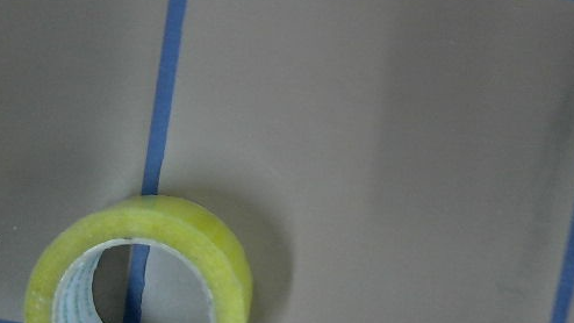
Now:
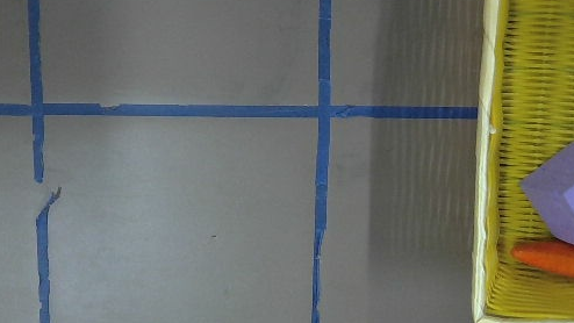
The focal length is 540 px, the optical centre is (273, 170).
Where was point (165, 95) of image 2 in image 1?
out of view
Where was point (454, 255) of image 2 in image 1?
out of view
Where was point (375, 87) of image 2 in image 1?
out of view
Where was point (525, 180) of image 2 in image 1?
out of view
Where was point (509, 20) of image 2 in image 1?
out of view
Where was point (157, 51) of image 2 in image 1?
[316, 294]
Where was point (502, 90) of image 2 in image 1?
out of view
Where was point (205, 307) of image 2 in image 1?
out of view
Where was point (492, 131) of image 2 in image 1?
out of view
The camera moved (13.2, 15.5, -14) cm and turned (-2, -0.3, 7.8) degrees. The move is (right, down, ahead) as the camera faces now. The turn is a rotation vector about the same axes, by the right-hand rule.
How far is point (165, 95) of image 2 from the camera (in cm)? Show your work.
Same point in image 1: out of view, so can't triangulate
Depth by eye ≈ 45.5 cm
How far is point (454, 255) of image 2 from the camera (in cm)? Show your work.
Same point in image 1: out of view, so can't triangulate
Depth by eye ≈ 46.6 cm
